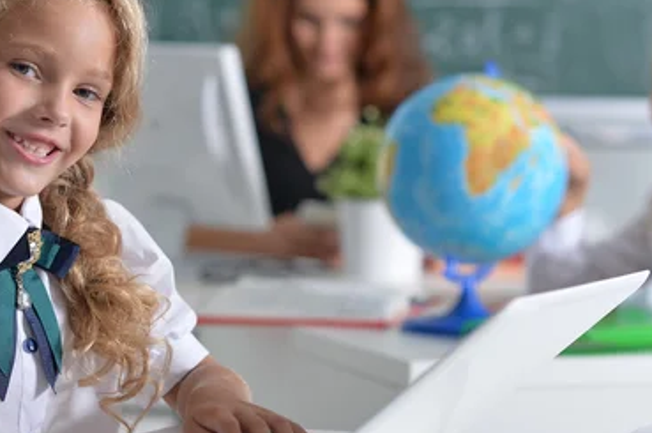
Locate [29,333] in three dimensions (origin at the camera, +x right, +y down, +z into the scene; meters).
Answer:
(-0.27, 0.11, 1.38)

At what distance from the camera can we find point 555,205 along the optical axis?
7.61 feet

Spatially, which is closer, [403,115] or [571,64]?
[403,115]

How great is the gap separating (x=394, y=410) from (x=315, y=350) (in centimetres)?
126

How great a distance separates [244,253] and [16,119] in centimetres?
201

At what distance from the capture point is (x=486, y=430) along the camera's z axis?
6.73 feet

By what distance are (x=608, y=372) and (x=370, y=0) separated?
203 cm

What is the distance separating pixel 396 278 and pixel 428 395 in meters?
1.97

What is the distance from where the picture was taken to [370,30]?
12.8ft

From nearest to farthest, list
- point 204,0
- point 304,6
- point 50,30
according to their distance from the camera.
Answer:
point 50,30, point 304,6, point 204,0

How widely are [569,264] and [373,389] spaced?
0.95m

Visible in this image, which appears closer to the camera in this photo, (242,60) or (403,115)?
(403,115)

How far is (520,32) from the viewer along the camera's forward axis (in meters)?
4.97

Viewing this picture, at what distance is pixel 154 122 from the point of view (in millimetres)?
2978

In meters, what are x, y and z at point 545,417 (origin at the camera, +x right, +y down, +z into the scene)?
(0.30, 0.27, 2.05)

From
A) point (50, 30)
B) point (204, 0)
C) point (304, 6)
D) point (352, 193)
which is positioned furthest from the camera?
point (204, 0)

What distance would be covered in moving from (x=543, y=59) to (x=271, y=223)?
1.90 m

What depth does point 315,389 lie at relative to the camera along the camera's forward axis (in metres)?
2.32

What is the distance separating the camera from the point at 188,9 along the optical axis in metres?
4.85

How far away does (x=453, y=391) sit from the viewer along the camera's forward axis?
111cm

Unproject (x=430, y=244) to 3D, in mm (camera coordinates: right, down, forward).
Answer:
(160, 43, 2312)

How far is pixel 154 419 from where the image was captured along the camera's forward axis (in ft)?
8.28

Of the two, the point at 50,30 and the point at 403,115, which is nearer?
the point at 50,30
